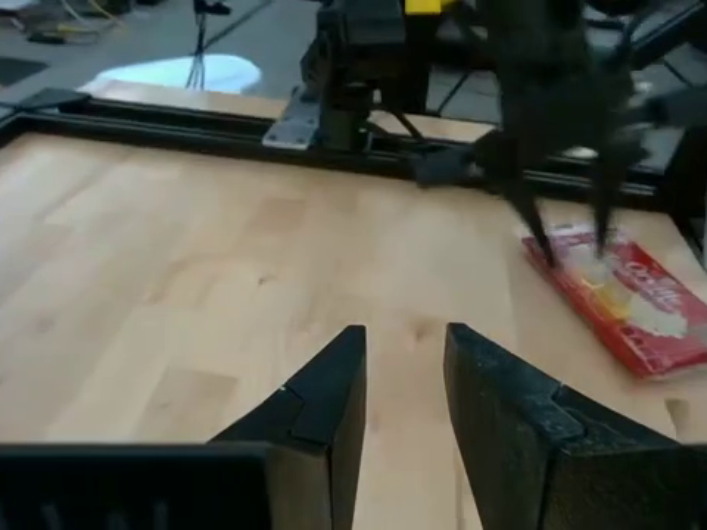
> Give the depth of the point at [242, 320] relative to the camera. (in centimetres)
35.2cm
> Give the depth of the point at [455, 505] relative to the camera. (in centimetres)
25.5cm
> Give the depth of the point at [255, 274] relative to the camera. (in centimetres)
39.2cm
> Give the depth of the point at [258, 221] relative to the camera. (in centimetres)
45.0cm
